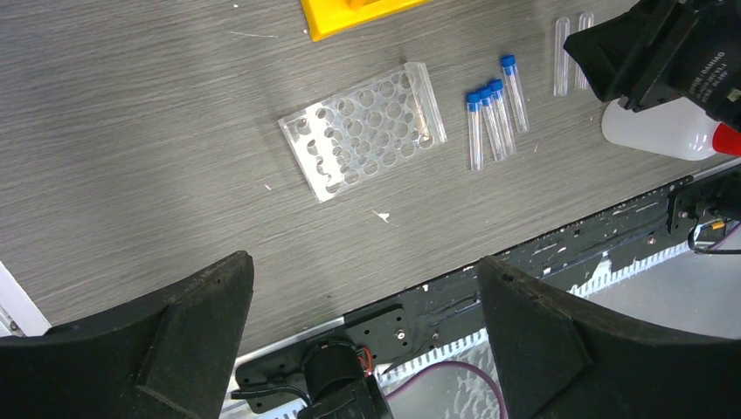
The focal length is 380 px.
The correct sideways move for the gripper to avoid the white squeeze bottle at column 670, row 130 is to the left.
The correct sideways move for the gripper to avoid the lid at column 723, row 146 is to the left.
